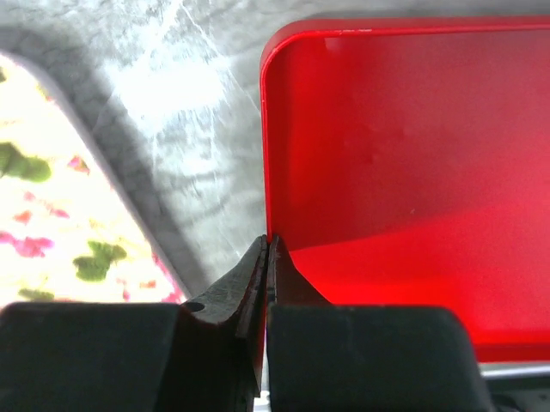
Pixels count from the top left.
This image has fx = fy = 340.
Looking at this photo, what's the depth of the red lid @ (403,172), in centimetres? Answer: 13.6 cm
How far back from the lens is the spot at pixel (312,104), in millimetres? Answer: 120 mm
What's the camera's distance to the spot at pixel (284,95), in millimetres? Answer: 118 mm
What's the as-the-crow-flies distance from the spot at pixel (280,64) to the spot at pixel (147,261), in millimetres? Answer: 114 mm
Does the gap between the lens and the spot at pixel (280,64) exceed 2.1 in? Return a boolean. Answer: true
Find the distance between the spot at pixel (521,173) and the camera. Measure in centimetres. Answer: 13.5 cm
